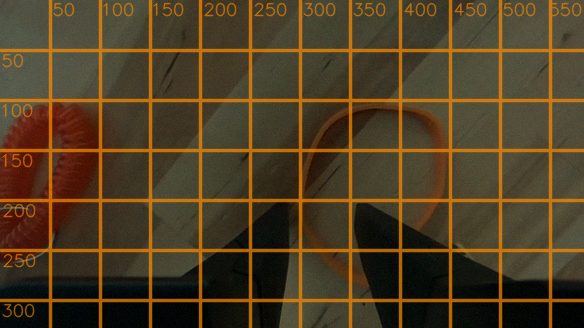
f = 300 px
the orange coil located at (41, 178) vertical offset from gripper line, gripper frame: Up 1.4 cm
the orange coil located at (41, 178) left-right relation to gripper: Left
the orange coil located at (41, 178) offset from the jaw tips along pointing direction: 0.5 cm
